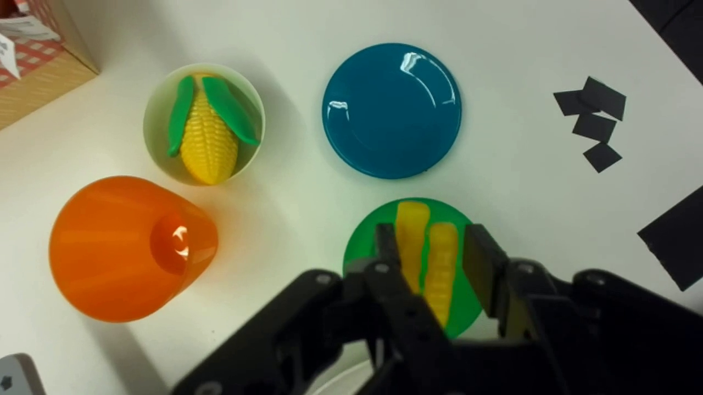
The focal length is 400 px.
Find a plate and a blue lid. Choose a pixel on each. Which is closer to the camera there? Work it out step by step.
Plate: pixel (464, 310), depth ≈ 21.0 cm
Blue lid: pixel (391, 102), depth ≈ 28.5 cm
Compare the depths: 21.0 < 28.5
Closer to the camera: plate
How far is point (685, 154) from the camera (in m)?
0.28
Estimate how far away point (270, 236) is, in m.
0.29
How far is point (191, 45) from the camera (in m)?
0.30
